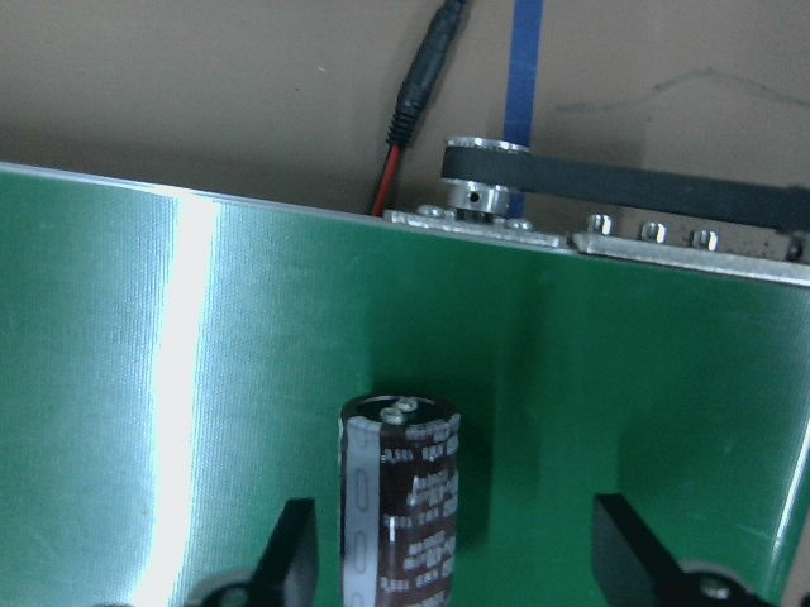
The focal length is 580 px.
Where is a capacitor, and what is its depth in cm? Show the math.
Position in the image: (400, 500)
Edge pixels: (341, 500), (457, 500)
Size in the image = 457 − 341 = 116 px
Physical size ≈ 2.9 cm
Depth = focal length × physical size ÷ size in the image = 580 × 2.9 ÷ 116 = 14.5 cm
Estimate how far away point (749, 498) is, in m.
0.163
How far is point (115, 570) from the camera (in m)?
0.179
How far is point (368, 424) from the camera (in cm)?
14.0
